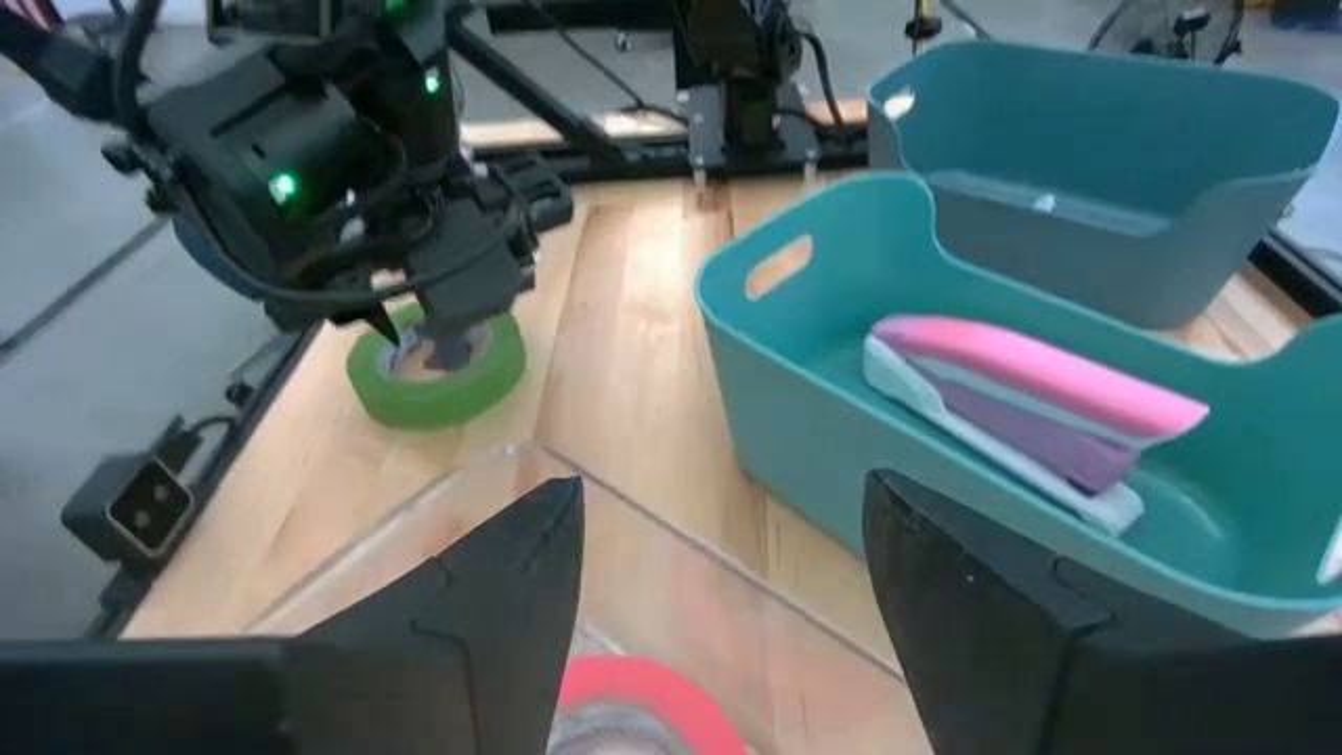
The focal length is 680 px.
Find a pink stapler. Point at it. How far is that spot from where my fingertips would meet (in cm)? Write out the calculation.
Where the fingertips would meet: at (730, 498), depth ≈ 10.9 cm
Pink stapler: at (1055, 416), depth ≈ 33.7 cm
Ahead = object depth - fingertip depth = 33.7 - 10.9 = 22.8 cm
Right of the fingertips ≈ 18.5 cm
Down from the fingertips ≈ -0.2 cm
Total distance = √(ahead² + right² + down²) = √(22.8² + 18.5² + (-0.2)²) = 29.4 cm
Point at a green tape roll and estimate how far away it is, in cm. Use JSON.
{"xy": [407, 405], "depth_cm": 43.6}
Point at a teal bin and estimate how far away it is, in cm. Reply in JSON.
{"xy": [1116, 166], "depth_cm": 54.7}
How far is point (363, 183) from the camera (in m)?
0.299
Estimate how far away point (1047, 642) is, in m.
0.063
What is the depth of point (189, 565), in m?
0.380
